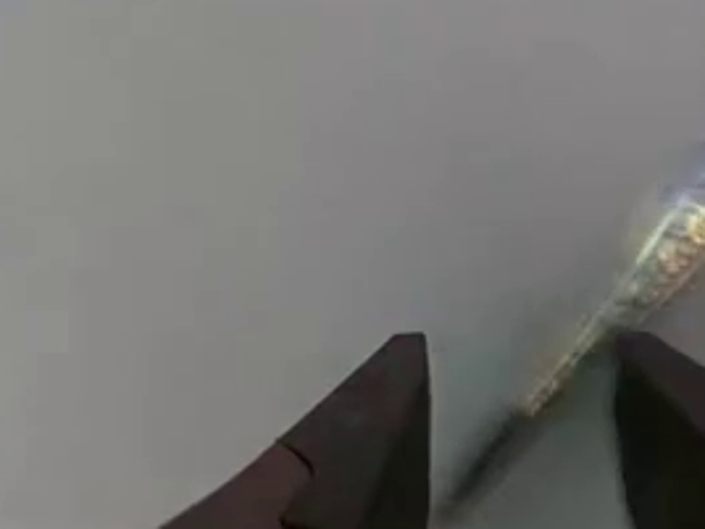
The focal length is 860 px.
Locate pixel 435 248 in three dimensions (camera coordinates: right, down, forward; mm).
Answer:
(12, -2, 117)

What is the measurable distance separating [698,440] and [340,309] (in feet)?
0.184

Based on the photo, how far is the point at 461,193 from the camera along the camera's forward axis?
0.117 m

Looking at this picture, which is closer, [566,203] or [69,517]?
[566,203]

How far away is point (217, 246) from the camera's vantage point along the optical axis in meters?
0.127

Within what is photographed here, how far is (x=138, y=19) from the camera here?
0.133 metres

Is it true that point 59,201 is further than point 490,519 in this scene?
Yes

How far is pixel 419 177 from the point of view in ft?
0.389

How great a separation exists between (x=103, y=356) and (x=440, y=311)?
0.051m

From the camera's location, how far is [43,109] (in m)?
0.137

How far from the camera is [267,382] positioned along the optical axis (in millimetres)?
124

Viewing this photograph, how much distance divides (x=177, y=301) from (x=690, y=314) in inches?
2.85

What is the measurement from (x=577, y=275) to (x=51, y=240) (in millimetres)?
79

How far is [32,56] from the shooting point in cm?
13.8

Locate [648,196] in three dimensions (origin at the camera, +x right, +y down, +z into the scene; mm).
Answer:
(39, -9, 109)

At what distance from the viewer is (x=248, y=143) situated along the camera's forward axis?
127 millimetres

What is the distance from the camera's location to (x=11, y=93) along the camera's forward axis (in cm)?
13.9

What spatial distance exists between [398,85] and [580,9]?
1.07 inches

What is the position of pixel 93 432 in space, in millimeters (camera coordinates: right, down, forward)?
(-38, 25, 132)

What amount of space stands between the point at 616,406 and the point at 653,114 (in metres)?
0.039

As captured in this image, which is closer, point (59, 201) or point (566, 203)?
point (566, 203)
